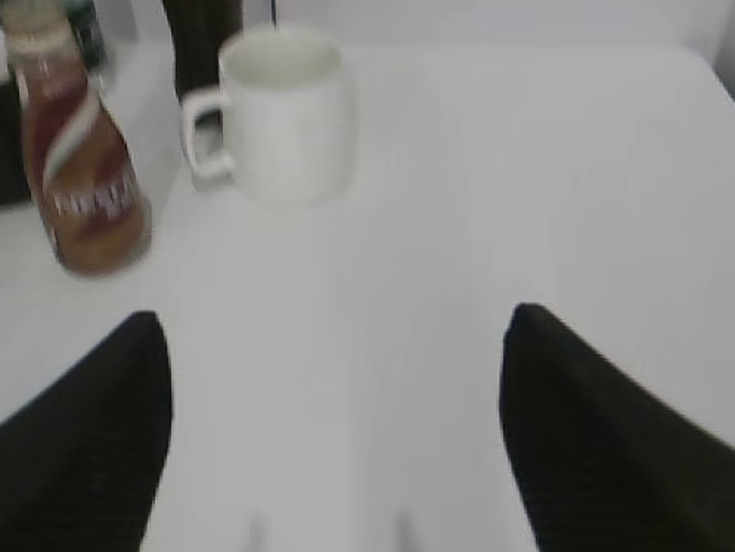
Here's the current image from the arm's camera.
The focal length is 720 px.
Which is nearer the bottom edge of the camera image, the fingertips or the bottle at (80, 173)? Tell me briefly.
The fingertips are closer to the bottom edge than the bottle at (80, 173).
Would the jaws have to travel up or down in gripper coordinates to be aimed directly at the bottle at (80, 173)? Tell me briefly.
Go down.
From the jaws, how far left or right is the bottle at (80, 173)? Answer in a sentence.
For the fingers to line up with the bottle at (80, 173), the hand should shift 5.0 in to the left.
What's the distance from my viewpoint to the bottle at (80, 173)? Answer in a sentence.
From the viewpoint of this photo, the bottle at (80, 173) is 14.6 in away.
